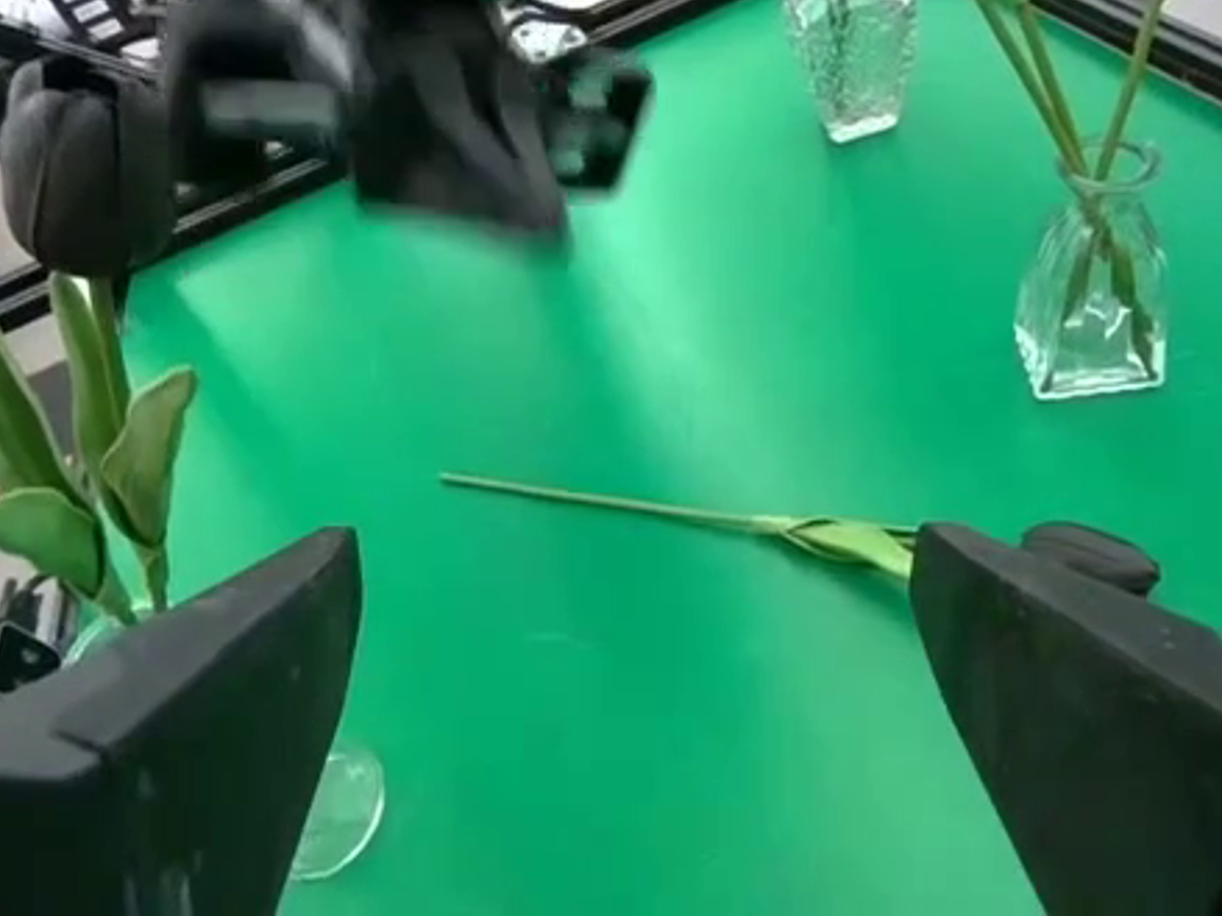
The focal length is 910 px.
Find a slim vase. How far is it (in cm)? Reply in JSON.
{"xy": [1089, 321], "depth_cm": 40.8}
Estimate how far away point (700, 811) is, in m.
0.36
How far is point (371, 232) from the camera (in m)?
0.73
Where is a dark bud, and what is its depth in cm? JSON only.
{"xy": [82, 135], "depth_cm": 22.9}
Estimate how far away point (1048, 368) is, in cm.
42.2
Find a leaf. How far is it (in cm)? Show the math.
Position in the image: (32, 524)
Edge pixels: (26, 557), (57, 495)
Apparent span = sqrt((57 - 26)**2 + (557 - 495)**2) = 69 px
Real span ~ 1.4 cm
Distance from the camera = focal length * real span / apparent span = 910 * 1.4 / 69 = 18.5 cm
